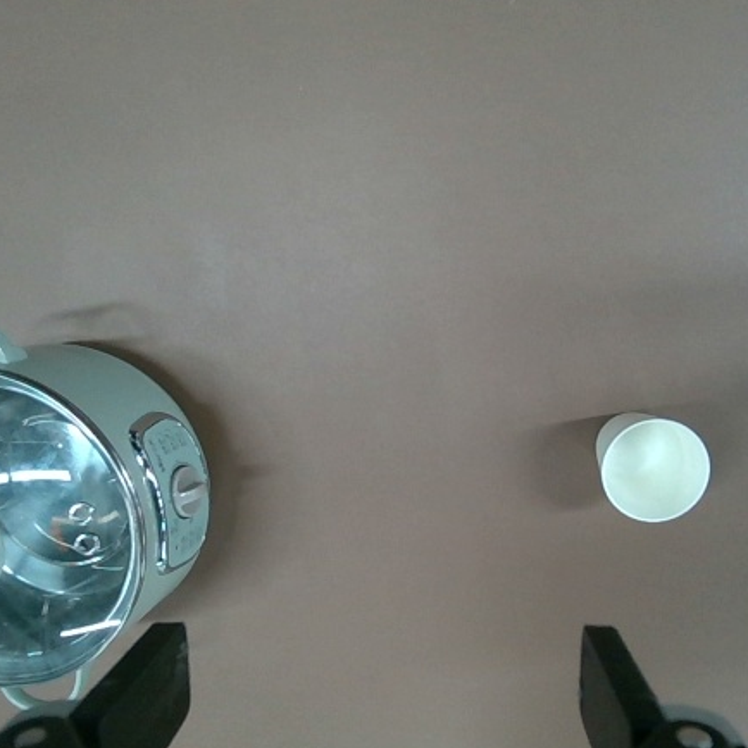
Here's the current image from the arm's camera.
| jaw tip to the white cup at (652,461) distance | 37cm |
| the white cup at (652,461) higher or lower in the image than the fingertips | higher |
